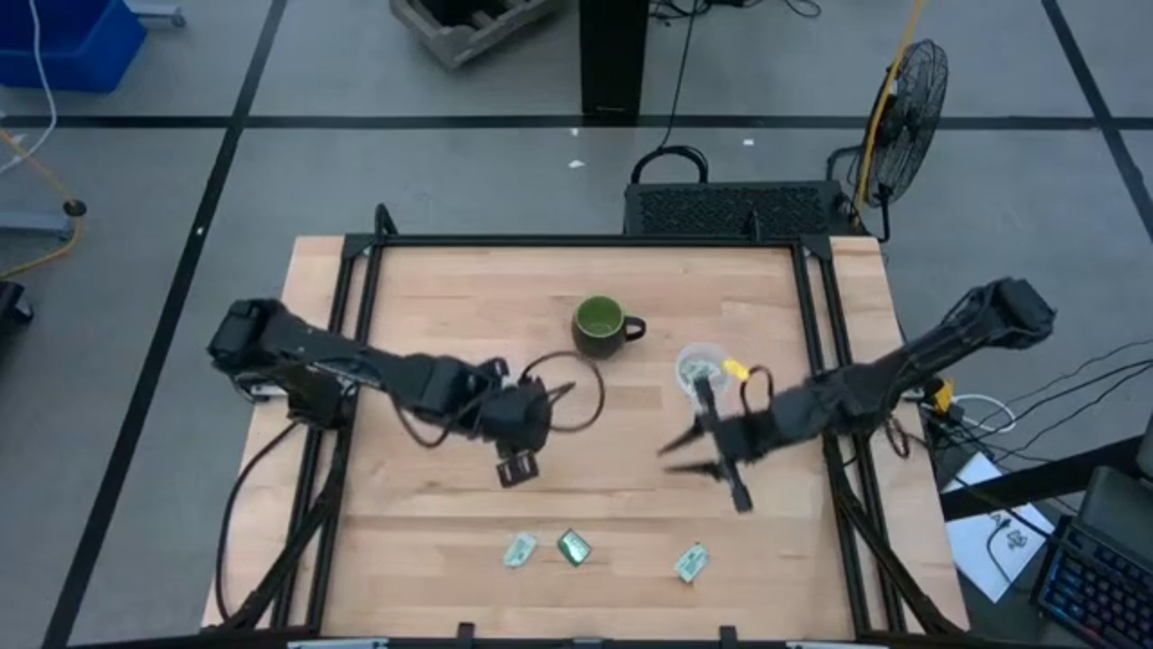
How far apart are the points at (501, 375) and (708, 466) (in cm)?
30.8
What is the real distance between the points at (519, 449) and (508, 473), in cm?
3.5
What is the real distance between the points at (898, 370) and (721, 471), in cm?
25.1
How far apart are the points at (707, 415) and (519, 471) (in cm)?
26.0
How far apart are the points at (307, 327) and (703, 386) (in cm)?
48.8
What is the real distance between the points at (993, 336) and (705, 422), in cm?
35.3
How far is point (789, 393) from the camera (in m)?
0.663
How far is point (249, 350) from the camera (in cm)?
63.8
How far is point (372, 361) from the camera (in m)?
0.648
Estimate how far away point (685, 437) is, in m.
0.755
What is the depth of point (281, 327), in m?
0.635
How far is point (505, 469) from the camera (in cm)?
77.9
